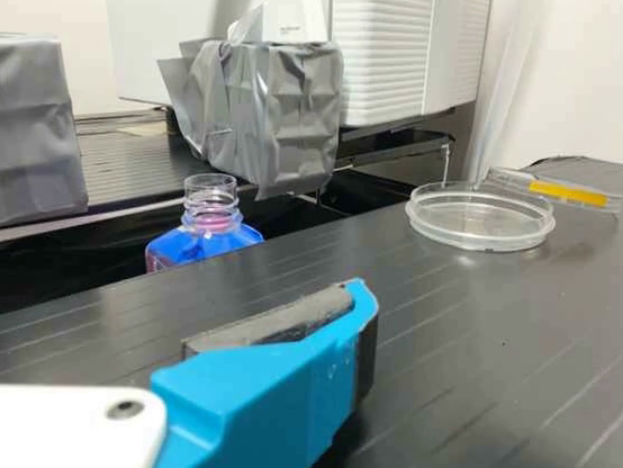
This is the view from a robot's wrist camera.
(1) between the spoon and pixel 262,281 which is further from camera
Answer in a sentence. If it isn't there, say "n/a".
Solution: n/a
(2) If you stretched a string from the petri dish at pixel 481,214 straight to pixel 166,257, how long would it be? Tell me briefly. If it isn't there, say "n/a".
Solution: Approximately 220 millimetres.
